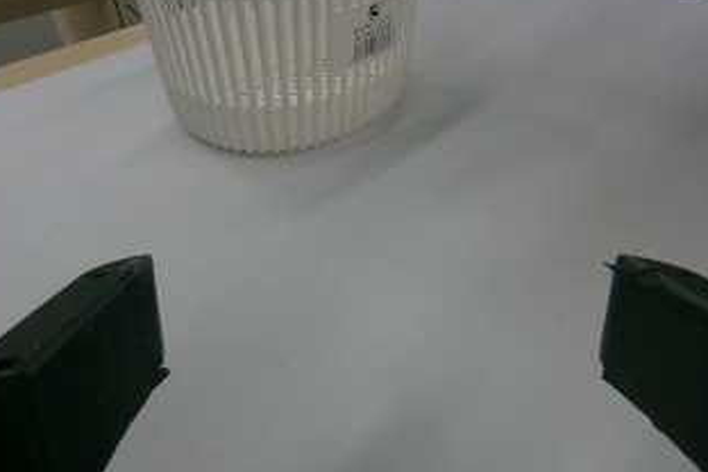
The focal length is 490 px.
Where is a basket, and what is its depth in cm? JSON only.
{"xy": [275, 53], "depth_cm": 22.5}
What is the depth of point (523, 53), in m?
0.369
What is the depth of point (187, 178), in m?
0.254
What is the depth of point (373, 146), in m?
0.275
